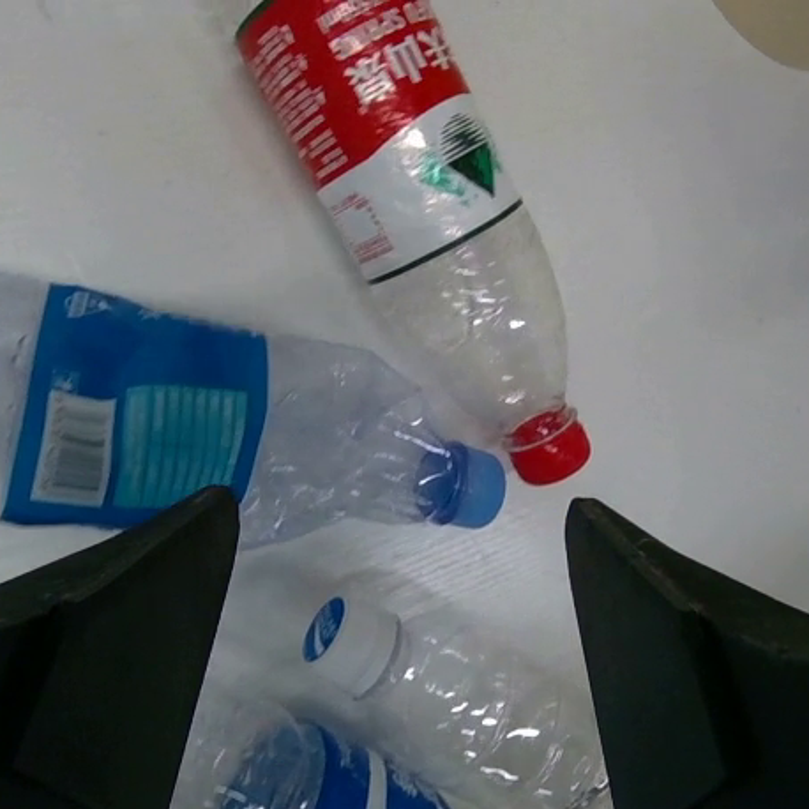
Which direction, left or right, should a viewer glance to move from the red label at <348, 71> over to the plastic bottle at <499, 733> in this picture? right
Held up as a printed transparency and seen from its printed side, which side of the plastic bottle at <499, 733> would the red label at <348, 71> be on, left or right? left
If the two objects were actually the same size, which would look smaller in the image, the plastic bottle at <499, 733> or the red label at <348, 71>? the plastic bottle
